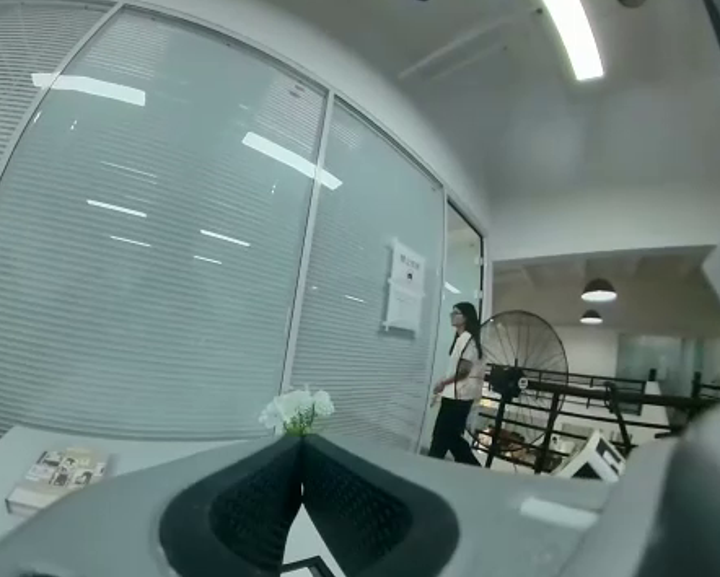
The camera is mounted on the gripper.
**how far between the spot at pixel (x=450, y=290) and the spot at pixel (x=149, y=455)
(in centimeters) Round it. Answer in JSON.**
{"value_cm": 199}

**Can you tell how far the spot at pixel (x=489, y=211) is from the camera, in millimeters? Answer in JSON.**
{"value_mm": 2688}

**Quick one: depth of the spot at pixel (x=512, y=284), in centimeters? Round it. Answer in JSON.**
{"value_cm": 323}

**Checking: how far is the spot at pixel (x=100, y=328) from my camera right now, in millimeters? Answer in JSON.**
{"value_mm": 433}

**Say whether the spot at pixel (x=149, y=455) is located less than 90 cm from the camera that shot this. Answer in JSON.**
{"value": true}

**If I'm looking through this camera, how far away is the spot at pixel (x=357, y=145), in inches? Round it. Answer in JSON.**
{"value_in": 49}

